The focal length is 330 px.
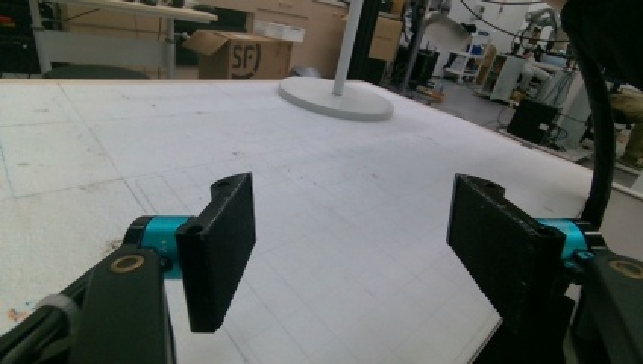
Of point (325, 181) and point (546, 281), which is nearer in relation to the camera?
point (546, 281)

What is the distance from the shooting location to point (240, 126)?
0.404 m

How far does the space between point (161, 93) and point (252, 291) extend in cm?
37.3

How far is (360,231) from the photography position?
0.261 meters

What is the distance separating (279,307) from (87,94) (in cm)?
38.3

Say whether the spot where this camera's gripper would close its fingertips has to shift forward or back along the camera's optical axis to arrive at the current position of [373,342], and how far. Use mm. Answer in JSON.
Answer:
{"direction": "forward", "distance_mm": 61}

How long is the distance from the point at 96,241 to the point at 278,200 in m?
0.129

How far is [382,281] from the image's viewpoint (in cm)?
21.6

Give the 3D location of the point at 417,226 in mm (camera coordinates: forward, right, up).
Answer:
(283, 83, -38)

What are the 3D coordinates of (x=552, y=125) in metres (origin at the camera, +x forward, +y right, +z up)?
(2.750, 1.945, 0.480)

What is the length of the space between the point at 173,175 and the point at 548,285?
27.5cm

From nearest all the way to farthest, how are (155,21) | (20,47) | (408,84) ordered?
(20,47), (155,21), (408,84)

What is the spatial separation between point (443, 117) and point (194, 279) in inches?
25.89

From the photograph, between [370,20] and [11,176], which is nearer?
[11,176]

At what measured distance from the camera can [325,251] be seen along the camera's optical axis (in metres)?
0.232

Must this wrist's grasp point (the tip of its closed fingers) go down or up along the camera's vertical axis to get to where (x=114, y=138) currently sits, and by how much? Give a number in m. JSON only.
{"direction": "up", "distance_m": 0.049}

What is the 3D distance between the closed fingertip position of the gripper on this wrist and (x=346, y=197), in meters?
0.190

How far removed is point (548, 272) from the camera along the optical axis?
6.8 centimetres

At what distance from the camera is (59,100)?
36.9 cm

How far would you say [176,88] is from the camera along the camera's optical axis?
48.5cm

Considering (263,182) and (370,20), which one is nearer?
(263,182)

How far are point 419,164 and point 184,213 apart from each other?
28.3 cm

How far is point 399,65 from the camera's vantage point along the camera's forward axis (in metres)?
3.516

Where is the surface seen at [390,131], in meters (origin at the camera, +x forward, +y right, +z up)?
(0.506, 0.105, 0.078)

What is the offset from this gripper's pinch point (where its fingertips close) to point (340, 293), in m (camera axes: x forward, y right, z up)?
(0.087, 0.002, -0.060)

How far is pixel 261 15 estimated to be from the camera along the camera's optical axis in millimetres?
2471

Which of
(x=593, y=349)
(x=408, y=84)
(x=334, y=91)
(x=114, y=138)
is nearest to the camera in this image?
(x=593, y=349)
